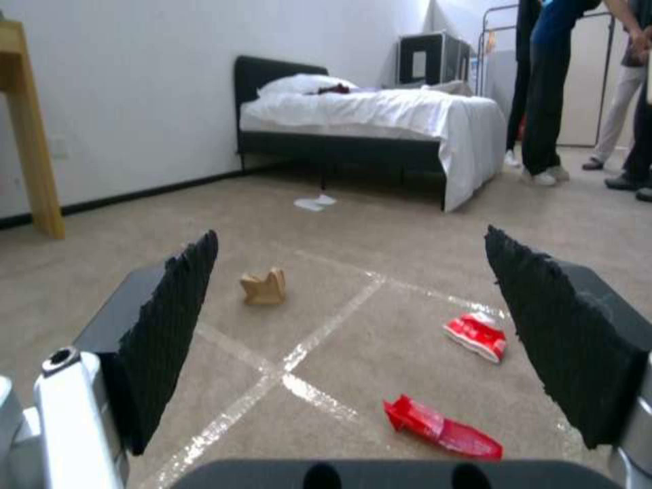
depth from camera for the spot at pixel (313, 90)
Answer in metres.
The camera is 3.028 metres from the spot at pixel (313, 90).
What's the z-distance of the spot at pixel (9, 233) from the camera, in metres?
Somewhere near 1.809 metres.
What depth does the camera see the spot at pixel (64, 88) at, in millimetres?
Looks like 2036 millimetres.
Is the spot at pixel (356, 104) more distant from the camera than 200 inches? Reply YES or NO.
NO.
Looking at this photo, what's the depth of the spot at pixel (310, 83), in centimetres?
305.4 centimetres, roughly.
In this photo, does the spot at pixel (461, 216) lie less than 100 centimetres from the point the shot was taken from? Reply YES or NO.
NO.
